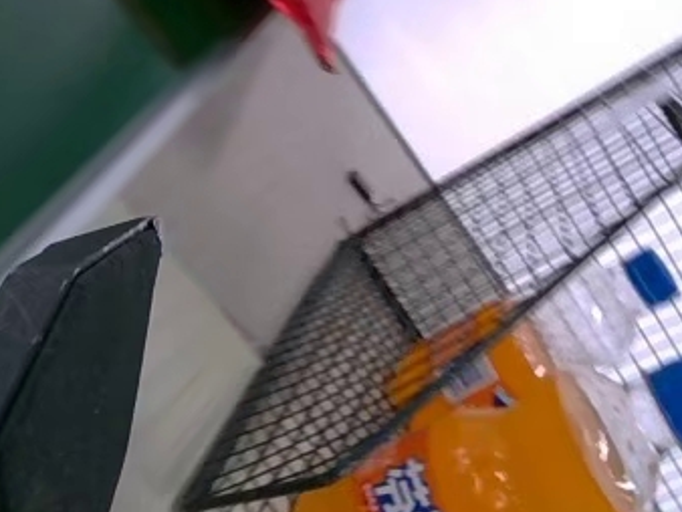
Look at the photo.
Question: Of the surface at [404, 482] and the surface at [388, 331], which sits deeper in the scene?
Answer: The surface at [388, 331].

Question: What's the depth of the surface at [642, 428] in this frame?
Answer: 268 mm.

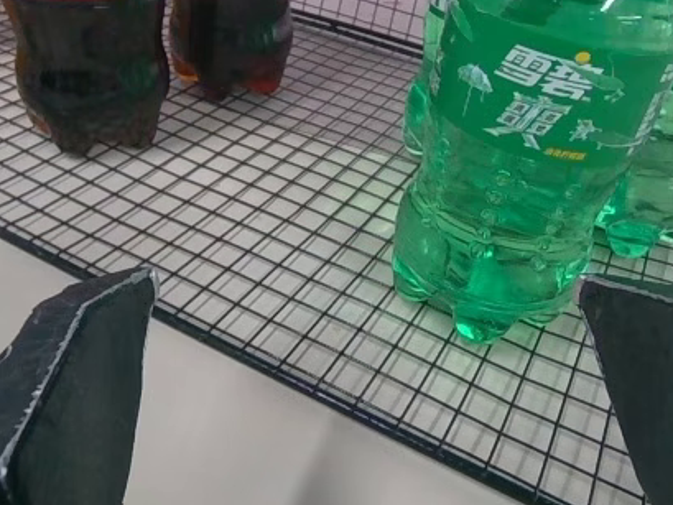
Question: Of the green bottles at [540, 104] and the surface at [412, 385], which sits deeper in the scene?
Answer: The surface at [412, 385].

Question: What's the depth of the surface at [553, 56] in this frame?
Answer: 160 mm.

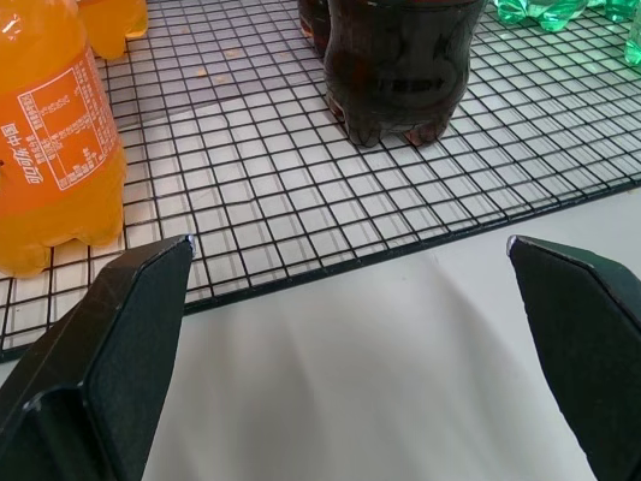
Question: Of the surface at [319, 384] and the orange bottle at [18, 142], which sits deeper in the scene?
Answer: The surface at [319, 384].

Question: What's the depth of the surface at [128, 479] in this frame?
Answer: 69 mm.

